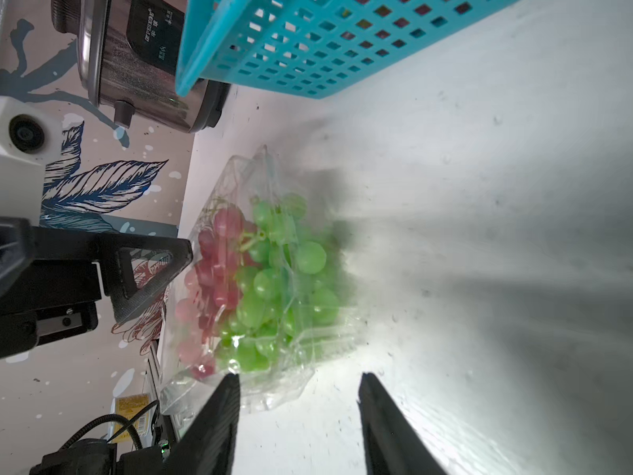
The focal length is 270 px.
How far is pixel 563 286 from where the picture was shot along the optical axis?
3.88 inches

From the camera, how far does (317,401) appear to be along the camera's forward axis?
18.1 cm

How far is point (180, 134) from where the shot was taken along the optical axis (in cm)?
62.1

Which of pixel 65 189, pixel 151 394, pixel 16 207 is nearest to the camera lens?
pixel 16 207

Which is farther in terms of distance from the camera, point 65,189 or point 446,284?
point 65,189

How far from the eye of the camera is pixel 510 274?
0.361 feet

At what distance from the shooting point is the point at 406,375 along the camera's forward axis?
13.7cm

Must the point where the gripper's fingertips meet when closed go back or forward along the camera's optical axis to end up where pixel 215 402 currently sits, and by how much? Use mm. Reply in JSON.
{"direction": "back", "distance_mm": 20}

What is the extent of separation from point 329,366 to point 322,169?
132mm

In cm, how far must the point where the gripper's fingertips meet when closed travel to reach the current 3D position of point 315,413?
10.5

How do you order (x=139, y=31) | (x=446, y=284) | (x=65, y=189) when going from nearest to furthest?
(x=446, y=284) < (x=139, y=31) < (x=65, y=189)

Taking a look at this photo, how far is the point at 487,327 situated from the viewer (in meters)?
0.114

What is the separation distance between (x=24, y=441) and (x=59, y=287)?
2.190 ft

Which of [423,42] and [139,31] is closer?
[423,42]

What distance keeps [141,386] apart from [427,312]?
0.771 m

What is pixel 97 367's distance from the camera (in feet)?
1.891

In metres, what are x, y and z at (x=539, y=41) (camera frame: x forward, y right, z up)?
(0.112, 0.088, 0.073)

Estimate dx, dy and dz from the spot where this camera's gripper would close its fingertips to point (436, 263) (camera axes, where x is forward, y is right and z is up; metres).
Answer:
(0.036, 0.063, 0.038)

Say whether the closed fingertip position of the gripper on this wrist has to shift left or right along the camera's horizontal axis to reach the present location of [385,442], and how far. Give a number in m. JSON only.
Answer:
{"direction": "right", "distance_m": 0.024}

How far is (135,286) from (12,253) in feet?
0.382

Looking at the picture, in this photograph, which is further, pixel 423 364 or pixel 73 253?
pixel 73 253

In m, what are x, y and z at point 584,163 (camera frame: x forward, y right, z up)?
(0.098, 0.091, 0.024)

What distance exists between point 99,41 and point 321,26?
346 mm

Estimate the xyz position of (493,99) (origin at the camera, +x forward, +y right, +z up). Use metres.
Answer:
(0.122, 0.077, 0.056)

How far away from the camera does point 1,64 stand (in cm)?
43.1

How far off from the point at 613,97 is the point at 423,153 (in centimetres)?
6.5

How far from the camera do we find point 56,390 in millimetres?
536
